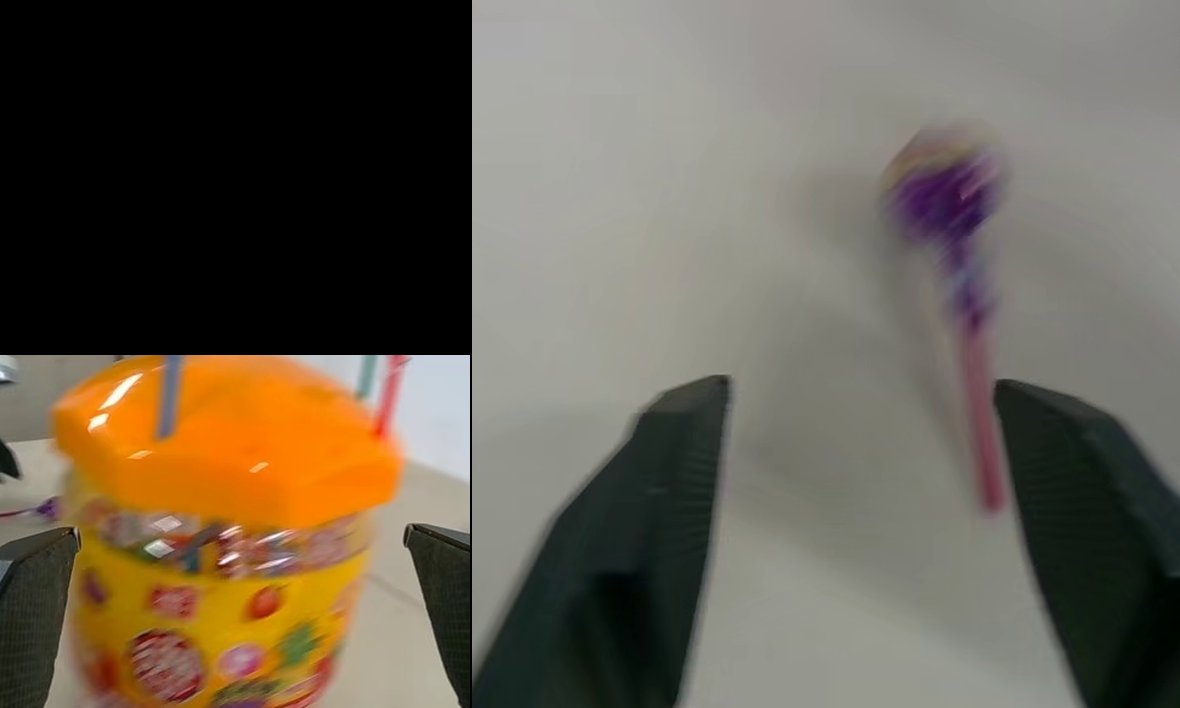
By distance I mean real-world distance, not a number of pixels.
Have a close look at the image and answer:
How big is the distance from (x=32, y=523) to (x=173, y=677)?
0.383 m

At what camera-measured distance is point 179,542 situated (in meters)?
0.155

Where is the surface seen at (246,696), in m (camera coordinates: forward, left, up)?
(0.186, -0.004, -0.063)

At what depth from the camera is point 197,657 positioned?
0.569 ft

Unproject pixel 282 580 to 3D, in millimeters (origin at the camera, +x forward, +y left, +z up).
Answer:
(163, -16, -17)

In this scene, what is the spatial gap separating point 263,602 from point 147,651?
0.047 meters

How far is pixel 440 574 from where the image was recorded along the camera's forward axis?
9.1 centimetres

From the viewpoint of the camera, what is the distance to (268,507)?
0.478 ft

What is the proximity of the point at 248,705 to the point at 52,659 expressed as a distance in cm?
11.7

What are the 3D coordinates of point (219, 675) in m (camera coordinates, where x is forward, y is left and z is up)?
(0.178, 0.006, -0.053)

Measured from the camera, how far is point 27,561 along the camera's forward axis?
0.245 feet

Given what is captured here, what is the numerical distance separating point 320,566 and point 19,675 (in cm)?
11.6

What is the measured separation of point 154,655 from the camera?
0.176 metres

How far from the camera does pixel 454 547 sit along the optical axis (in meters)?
0.086

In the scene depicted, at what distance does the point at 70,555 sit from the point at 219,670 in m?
0.093

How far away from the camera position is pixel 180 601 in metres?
0.163

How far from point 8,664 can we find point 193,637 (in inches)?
4.15

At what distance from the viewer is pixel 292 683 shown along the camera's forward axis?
19.2cm
